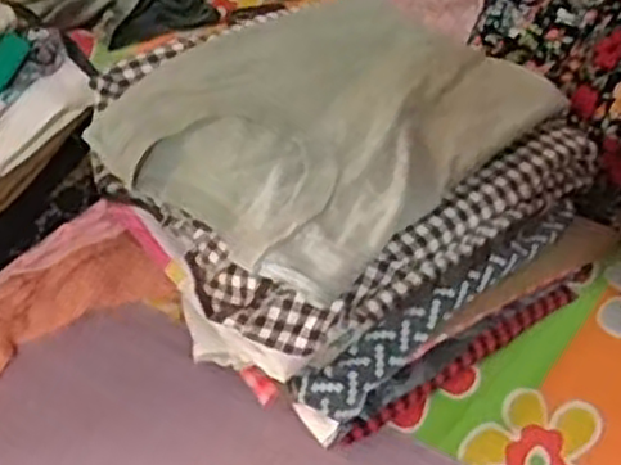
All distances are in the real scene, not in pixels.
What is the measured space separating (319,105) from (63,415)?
1.054ft

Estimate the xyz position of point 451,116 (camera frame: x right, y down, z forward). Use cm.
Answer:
(10.9, -9.0, 72.7)

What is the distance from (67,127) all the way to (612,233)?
0.487 meters

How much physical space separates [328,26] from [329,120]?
0.132 meters

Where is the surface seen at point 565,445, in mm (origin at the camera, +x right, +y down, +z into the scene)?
(197, 165, 738)

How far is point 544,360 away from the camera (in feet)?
2.589

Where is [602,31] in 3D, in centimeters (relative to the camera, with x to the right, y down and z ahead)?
(28.4, -19.6, 92.2)

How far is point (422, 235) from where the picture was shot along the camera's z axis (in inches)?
26.05

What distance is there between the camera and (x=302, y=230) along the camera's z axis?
622 mm

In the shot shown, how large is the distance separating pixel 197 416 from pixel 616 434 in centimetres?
33.0

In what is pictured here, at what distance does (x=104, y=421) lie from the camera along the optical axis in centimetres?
74.8

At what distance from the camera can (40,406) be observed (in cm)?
75.5

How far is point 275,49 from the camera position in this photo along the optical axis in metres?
0.764

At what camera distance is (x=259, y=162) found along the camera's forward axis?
0.675 metres

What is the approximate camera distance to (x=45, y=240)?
793 millimetres

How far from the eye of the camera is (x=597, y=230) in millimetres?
856
